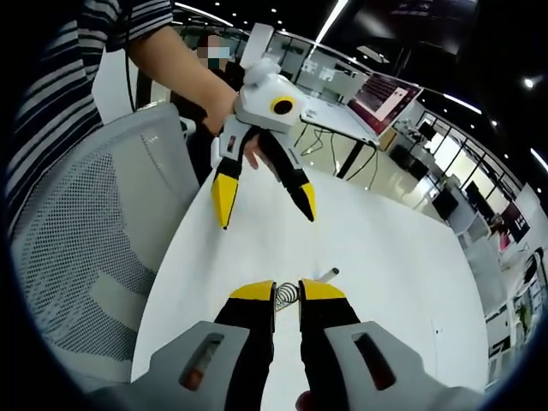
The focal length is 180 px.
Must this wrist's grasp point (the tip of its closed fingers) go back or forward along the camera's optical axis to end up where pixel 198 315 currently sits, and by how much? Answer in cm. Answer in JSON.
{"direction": "forward", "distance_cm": 4.9}

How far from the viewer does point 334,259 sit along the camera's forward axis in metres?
0.31

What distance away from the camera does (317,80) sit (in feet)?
14.41

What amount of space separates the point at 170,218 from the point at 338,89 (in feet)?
18.59

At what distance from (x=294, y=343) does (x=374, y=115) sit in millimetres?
650

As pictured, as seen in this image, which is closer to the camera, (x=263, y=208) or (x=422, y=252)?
(x=263, y=208)

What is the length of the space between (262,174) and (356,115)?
0.46 m

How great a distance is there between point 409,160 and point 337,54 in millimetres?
3672

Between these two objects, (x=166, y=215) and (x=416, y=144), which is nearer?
(x=166, y=215)

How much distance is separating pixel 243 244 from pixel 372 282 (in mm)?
255

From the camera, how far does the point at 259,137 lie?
0.776 feet

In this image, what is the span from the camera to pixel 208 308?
0.614 ft

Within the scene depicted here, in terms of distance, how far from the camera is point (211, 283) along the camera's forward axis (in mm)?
214

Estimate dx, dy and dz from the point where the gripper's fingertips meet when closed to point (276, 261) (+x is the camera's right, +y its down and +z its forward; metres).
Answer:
(-0.012, 0.032, 0.149)

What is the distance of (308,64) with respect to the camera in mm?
4152

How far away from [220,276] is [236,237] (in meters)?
0.07

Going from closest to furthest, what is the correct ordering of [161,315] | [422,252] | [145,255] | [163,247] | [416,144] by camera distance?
[161,315], [145,255], [163,247], [422,252], [416,144]

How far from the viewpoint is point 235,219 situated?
30.7 centimetres

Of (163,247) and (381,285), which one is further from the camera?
(381,285)

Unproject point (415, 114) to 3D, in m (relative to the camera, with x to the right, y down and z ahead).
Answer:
(4.023, -2.631, 3.858)

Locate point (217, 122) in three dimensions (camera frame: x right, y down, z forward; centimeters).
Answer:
(-8.8, -11.0, 22.2)

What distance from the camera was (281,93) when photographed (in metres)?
0.17

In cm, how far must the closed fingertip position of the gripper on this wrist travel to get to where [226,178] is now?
10.9

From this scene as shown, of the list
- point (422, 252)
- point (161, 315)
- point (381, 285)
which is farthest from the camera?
point (422, 252)

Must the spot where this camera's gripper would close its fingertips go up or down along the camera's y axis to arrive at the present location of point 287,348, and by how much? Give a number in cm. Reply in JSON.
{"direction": "down", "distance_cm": 12.9}

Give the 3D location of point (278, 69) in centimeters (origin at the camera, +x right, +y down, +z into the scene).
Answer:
(-0.4, -15.8, 17.5)

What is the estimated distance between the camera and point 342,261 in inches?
12.46
